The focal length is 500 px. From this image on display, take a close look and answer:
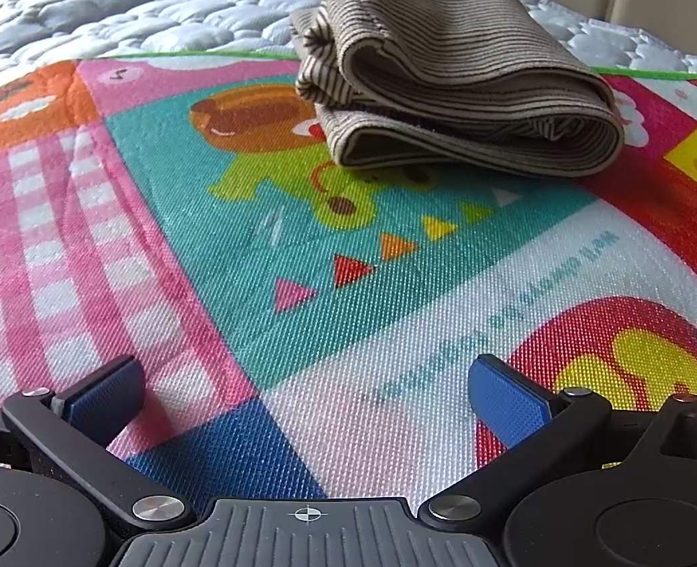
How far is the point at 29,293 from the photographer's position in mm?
159

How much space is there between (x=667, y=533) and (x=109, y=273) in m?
0.186

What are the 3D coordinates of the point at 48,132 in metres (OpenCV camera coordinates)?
(-0.167, -0.082, 0.236)

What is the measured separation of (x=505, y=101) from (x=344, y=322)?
133 mm

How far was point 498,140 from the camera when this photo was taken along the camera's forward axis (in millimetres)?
234

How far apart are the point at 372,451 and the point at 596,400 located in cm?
6.5

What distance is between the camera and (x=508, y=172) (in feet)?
0.763

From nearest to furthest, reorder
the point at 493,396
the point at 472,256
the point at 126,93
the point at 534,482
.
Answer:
the point at 534,482 < the point at 493,396 < the point at 472,256 < the point at 126,93

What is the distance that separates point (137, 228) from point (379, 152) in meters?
0.113

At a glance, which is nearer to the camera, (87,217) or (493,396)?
(493,396)

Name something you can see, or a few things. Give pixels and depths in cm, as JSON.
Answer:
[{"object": "bright cartoon play mat", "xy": [197, 227], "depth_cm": 19.5}, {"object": "folded brown striped garment", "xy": [445, 66], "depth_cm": 21.7}, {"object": "quilted white cover", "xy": [183, 5], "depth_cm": 43.3}]

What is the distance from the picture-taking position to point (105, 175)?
0.216 meters

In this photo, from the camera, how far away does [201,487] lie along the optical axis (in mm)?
126

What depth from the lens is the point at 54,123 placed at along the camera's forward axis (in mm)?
243

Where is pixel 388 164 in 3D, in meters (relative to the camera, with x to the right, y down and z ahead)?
(0.019, -0.055, 0.229)

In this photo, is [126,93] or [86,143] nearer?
[86,143]

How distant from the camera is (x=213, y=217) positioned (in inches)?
7.87

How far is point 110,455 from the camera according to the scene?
0.074m
